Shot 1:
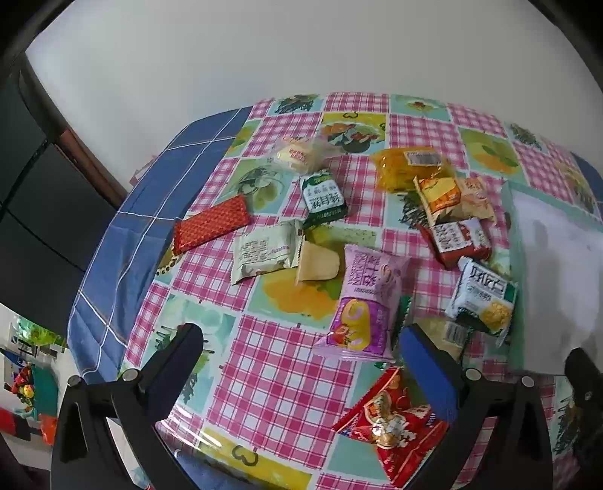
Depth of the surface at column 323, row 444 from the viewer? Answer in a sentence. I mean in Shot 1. I'd say 14.5 centimeters.
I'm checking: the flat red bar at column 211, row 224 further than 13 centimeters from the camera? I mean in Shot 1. Yep
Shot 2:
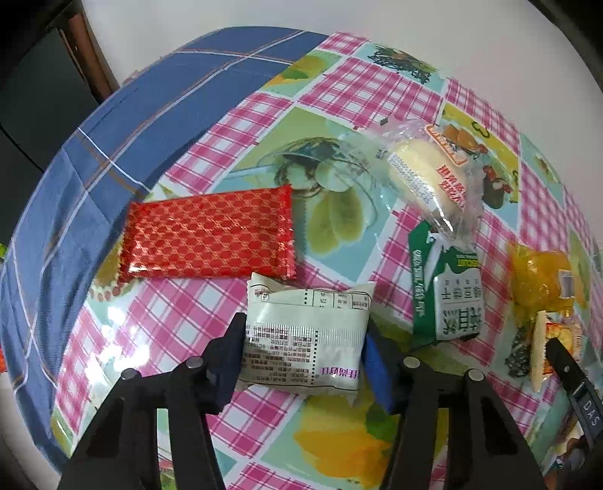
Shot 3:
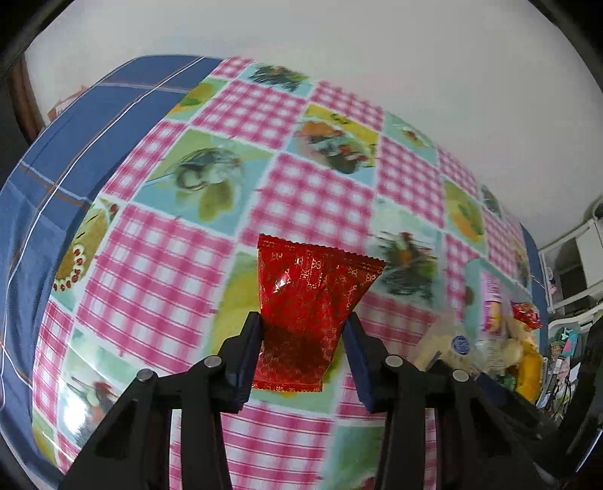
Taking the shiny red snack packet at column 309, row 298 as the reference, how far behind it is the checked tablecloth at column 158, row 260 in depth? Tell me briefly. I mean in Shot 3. 6.7 centimeters, approximately.
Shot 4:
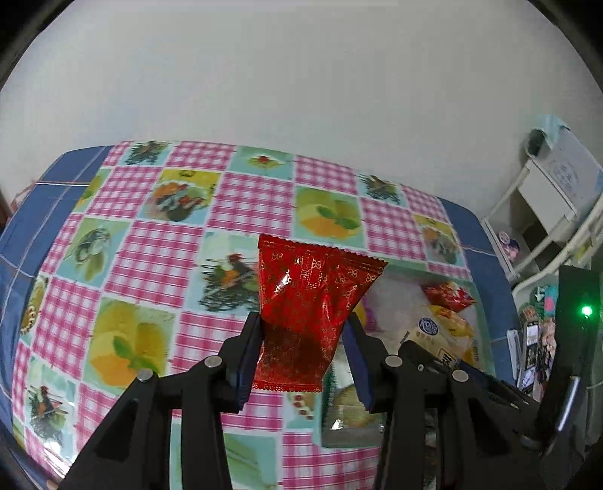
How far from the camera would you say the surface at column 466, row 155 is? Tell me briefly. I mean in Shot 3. 35.3 centimeters.
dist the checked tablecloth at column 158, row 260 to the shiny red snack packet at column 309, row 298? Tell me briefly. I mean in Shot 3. Roughly 14.1 centimeters.
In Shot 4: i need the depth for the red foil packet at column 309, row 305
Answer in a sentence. It's about 10.2 centimeters away.
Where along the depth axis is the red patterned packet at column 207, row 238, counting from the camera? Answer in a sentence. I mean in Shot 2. That's 12.8 centimeters.
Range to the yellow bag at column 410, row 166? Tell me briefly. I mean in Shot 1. 22.4 centimeters from the camera.
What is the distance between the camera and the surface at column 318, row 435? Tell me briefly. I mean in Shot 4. About 16.9 centimeters.
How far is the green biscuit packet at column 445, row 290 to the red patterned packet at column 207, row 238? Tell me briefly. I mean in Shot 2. Looks like 13.6 centimeters.
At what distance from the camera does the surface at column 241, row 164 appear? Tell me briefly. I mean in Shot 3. Close to 22.6 centimeters.
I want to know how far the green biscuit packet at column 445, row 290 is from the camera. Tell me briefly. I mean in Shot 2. 10.5 centimeters, roughly.
